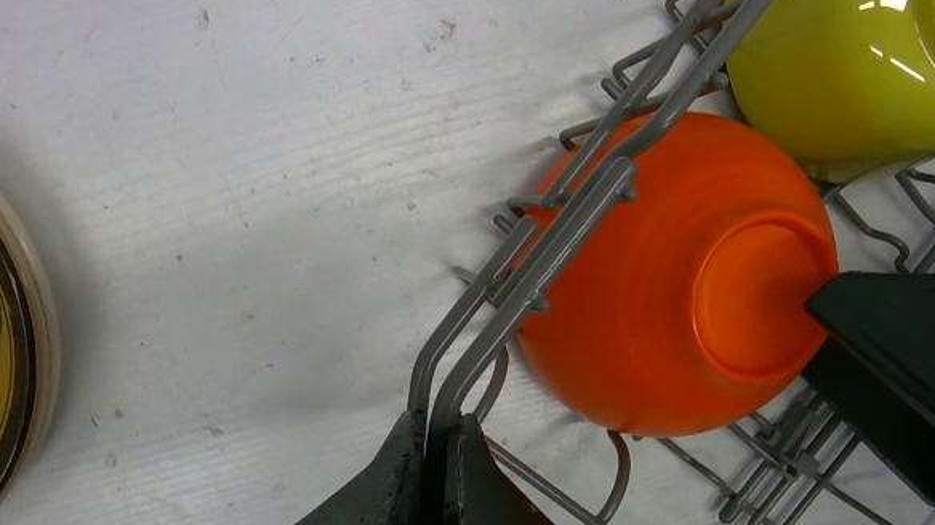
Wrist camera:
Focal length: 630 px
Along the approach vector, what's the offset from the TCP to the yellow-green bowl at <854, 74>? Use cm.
about 10.1 cm
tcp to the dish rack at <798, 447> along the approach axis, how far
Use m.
about 0.061 m
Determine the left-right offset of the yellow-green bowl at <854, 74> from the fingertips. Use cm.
right 12.2 cm
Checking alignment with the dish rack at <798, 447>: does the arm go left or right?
right
